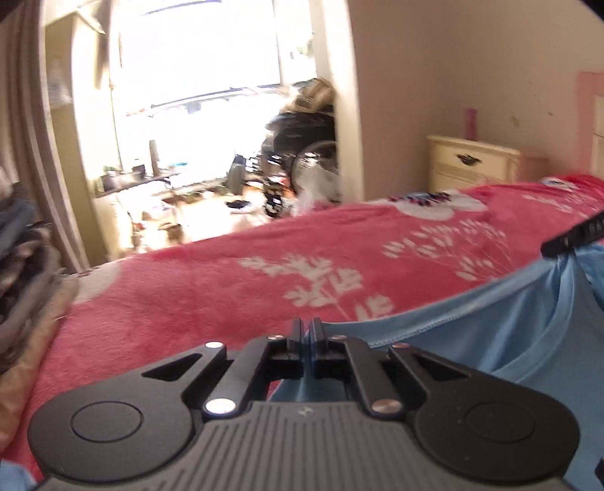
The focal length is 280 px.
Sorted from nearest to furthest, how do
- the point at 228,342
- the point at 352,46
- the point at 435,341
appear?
the point at 435,341 < the point at 228,342 < the point at 352,46

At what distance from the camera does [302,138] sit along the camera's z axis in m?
1.740

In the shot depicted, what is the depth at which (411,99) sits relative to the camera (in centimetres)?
132.3

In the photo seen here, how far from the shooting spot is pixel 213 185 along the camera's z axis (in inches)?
106.46

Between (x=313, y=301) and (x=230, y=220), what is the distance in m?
1.827

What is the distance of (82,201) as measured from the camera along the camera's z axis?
1.242 meters

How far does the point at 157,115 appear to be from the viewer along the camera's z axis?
2291 mm

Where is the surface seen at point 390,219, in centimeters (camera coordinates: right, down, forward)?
(11.8, -4.8, 37.7)

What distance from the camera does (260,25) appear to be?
2242 mm

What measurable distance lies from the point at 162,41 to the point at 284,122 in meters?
1.873

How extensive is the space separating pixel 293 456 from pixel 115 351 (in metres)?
0.218

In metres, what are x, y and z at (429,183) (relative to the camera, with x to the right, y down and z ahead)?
(0.723, -0.407, 1.480)

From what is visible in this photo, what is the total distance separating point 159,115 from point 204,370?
3.009 metres

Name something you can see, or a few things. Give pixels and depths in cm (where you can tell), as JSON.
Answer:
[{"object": "pink flowered blanket", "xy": [227, 287], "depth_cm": 26.4}, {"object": "light blue shirt", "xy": [510, 332]}]

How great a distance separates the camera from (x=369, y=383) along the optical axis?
6.7 centimetres

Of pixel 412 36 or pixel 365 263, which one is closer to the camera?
pixel 365 263

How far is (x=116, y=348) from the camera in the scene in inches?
7.46

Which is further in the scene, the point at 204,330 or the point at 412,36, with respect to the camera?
the point at 412,36
